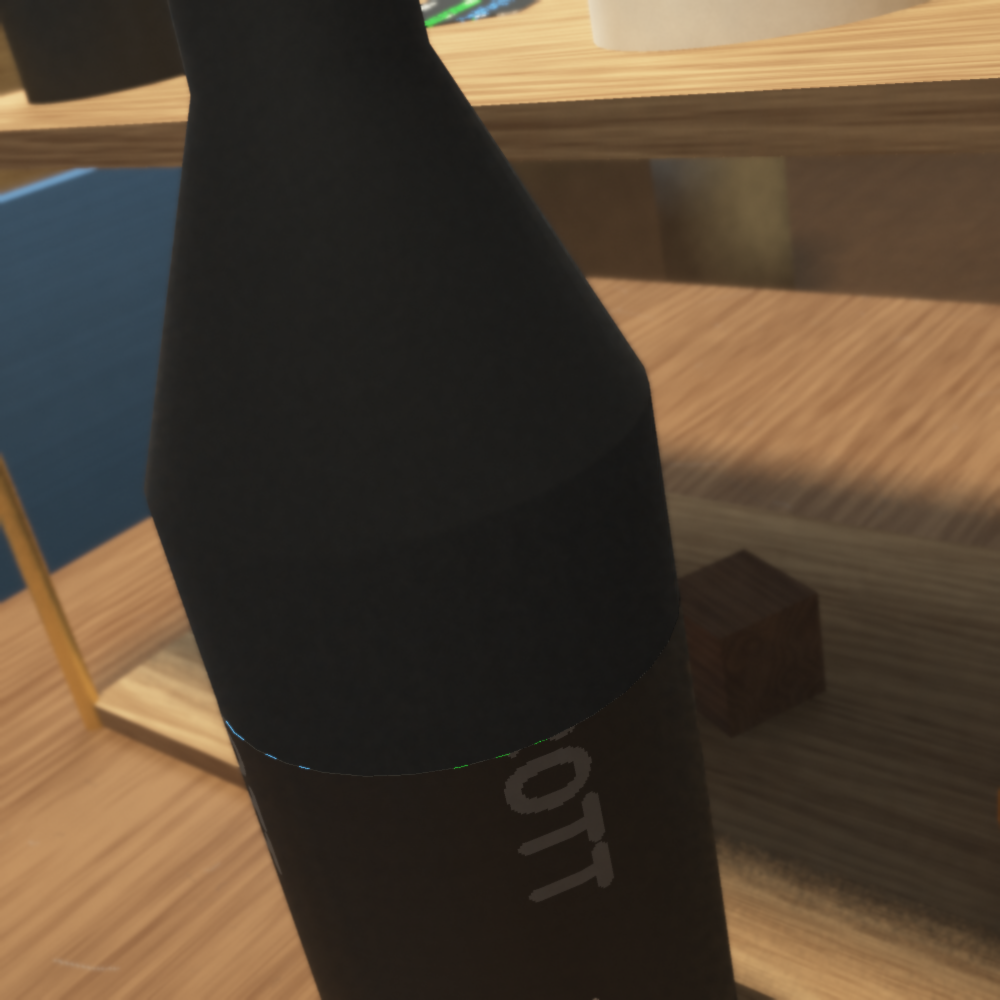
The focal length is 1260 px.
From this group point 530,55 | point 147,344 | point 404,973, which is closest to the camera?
point 404,973

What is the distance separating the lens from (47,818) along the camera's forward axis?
42.6cm

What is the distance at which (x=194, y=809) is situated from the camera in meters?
0.416

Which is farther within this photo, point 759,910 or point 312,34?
point 759,910

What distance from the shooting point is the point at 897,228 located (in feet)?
10.249

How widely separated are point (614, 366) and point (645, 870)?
0.077 metres

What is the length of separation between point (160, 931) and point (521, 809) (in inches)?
9.20

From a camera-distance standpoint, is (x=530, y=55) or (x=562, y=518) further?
(x=530, y=55)

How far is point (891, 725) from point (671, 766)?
0.204 metres

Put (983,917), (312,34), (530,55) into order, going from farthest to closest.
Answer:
(983,917) → (530,55) → (312,34)

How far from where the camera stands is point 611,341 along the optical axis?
0.574 feet

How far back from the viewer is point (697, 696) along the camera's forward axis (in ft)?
1.288

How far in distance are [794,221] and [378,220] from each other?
335.1 centimetres

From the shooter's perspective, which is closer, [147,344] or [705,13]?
[705,13]

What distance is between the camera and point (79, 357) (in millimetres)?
686

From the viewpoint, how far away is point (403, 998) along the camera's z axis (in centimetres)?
19.4

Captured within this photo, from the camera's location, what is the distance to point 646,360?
0.692m

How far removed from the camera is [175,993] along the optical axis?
346mm

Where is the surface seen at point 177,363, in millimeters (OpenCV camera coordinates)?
(-42, -18, 166)

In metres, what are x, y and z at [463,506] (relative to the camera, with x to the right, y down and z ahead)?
(-0.004, 0.001, 0.155)

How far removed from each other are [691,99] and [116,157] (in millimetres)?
159

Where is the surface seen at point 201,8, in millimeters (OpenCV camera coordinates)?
(-36, -59, 150)
